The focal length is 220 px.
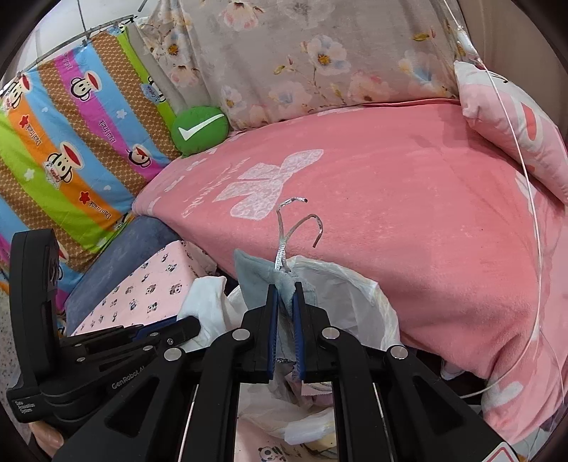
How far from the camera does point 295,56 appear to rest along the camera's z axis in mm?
631

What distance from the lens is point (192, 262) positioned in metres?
0.534

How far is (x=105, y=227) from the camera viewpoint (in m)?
0.863

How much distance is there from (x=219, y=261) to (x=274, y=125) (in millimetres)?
653

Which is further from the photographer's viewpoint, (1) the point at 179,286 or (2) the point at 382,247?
(1) the point at 179,286

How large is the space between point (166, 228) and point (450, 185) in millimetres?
924

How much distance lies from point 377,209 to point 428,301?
15.5 cm

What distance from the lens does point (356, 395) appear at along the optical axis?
49 millimetres

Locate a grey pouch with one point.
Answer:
[256,269]

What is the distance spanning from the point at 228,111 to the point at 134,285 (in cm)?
99.1

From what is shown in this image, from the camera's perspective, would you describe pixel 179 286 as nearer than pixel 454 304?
No

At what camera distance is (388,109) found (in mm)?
579

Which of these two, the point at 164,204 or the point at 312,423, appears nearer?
the point at 312,423

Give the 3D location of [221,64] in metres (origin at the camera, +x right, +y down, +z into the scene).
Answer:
(-0.307, -0.837, 0.776)

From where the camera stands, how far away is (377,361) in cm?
6.9

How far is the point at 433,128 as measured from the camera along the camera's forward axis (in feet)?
1.320

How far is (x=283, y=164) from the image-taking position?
1.772ft

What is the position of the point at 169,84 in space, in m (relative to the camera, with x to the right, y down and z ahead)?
(-0.676, -0.907, 0.917)
